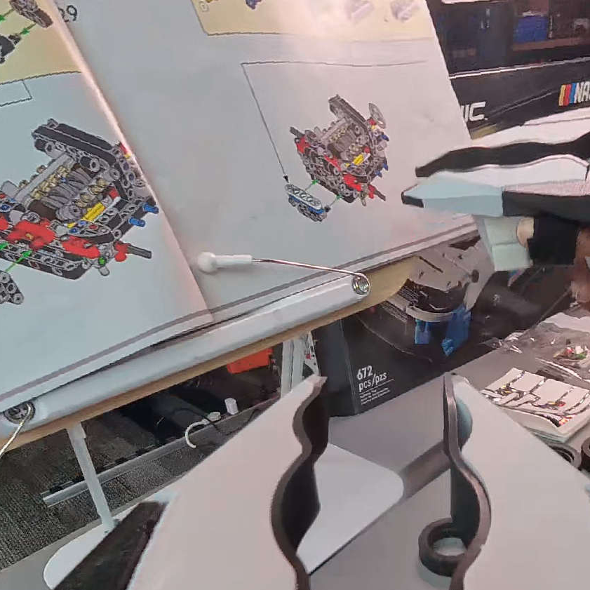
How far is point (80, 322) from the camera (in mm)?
275

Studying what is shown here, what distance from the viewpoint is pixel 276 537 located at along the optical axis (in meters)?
0.08

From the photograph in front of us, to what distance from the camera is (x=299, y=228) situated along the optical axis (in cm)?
34.8

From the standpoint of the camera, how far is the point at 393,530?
36.2 cm

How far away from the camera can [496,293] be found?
0.58 metres

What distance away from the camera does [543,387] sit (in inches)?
19.37
